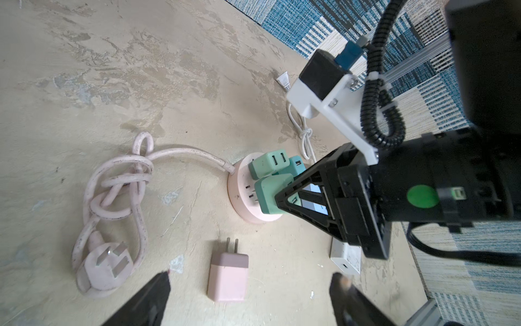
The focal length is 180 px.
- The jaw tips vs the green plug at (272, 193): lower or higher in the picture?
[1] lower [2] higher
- 1
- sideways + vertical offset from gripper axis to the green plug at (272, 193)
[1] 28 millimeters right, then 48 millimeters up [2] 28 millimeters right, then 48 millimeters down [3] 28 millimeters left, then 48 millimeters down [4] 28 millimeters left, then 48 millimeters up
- 2
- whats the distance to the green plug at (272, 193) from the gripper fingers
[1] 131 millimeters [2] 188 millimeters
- 1
